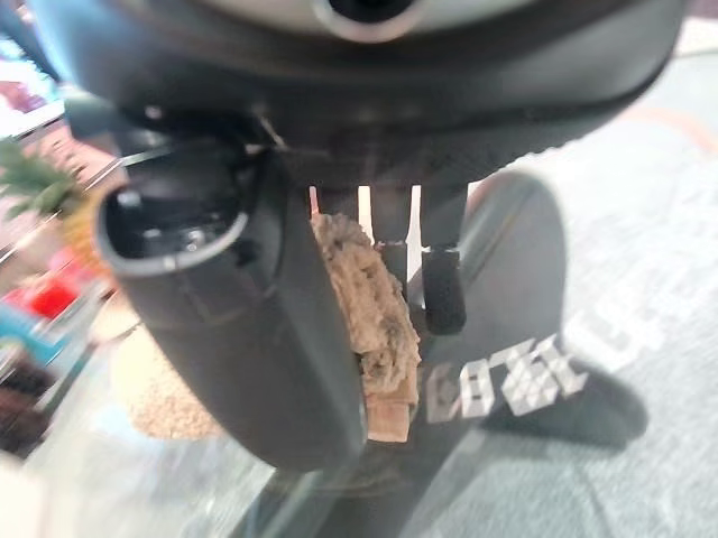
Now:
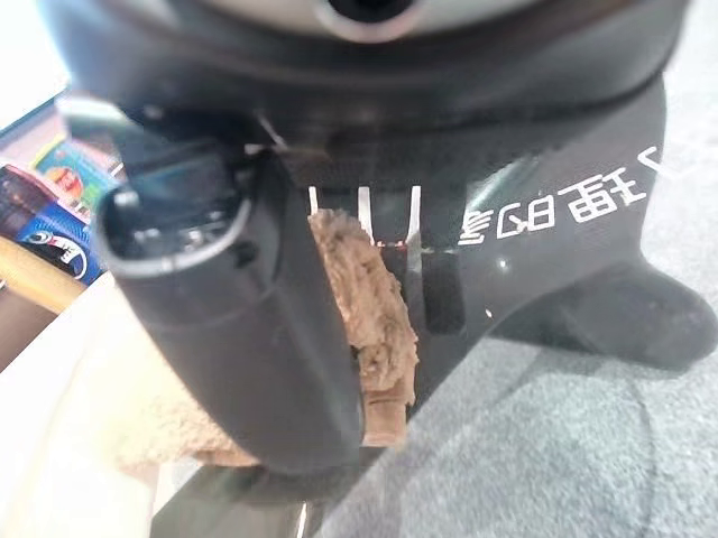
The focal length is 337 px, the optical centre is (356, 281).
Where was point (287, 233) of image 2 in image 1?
on the gripper
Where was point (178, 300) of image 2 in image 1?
on the gripper
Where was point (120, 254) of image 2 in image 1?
on the gripper
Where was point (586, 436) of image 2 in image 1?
[545, 534]
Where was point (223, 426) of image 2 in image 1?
on the gripper
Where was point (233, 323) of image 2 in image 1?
on the gripper
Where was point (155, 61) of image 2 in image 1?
on the gripper
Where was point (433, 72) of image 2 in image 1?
on the gripper
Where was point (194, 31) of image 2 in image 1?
on the gripper
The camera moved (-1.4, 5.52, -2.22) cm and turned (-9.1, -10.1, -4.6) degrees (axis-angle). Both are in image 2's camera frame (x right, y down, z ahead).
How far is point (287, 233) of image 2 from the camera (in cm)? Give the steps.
Same point in image 1: it moves with the camera, so can't triangulate
Depth ≈ 5.6 cm
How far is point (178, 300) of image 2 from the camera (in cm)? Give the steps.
Same point in image 1: it moves with the camera, so can't triangulate
Depth ≈ 4.9 cm
